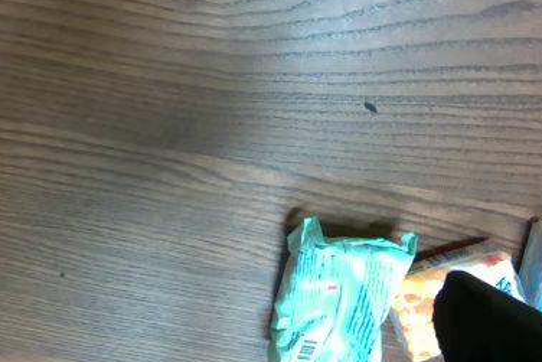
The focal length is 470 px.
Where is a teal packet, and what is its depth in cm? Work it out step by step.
Location: (345, 271)
Endpoints: (277, 297), (387, 317)
Size in the image = √((387 − 277)² + (317 − 297)²) = 112 px
Physical size ≈ 6.5 cm
Distance from the camera = focal length × physical size / size in the image = 470 × 6.5 / 112 = 27.3 cm
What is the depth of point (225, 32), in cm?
26.5
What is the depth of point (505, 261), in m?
0.28
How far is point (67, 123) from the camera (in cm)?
27.8
